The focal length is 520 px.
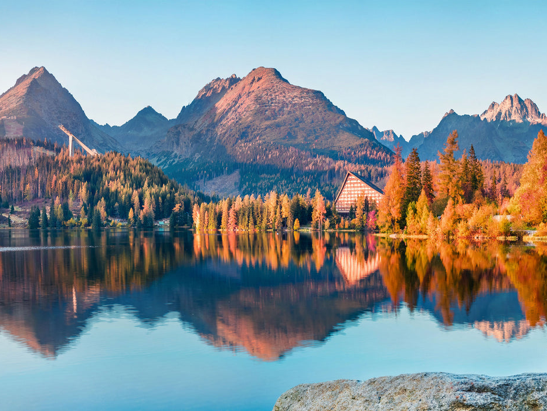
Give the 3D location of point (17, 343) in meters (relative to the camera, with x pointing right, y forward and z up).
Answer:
(-10.64, 20.75, -5.71)

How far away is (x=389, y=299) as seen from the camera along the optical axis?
3152 centimetres

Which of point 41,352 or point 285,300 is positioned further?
point 285,300

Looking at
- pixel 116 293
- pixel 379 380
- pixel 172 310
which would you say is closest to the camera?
pixel 379 380

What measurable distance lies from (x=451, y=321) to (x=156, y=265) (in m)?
32.9

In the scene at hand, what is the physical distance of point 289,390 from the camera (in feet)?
25.1

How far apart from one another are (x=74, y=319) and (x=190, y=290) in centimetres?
1084

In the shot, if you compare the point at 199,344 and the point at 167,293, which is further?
the point at 167,293

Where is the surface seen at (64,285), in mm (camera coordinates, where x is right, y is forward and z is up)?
(-15112, 36310, -5777)

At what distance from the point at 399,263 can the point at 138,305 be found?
2806 centimetres

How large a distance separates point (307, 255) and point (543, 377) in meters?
57.3

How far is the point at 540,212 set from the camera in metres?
76.8

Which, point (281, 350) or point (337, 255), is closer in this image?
point (281, 350)

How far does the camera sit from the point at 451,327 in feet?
79.7

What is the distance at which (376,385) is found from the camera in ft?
21.2

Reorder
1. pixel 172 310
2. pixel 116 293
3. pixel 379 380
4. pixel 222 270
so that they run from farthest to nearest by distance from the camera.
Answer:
pixel 222 270
pixel 116 293
pixel 172 310
pixel 379 380

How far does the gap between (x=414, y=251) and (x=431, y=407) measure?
193ft

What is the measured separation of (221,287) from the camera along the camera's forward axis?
36.8 m

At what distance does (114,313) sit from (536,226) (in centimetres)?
7136

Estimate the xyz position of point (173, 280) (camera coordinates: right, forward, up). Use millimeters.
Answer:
(-7844, 39880, -5880)

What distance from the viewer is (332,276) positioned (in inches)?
1680

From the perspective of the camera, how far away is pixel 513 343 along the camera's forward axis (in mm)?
21117

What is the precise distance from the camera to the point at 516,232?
7970 centimetres
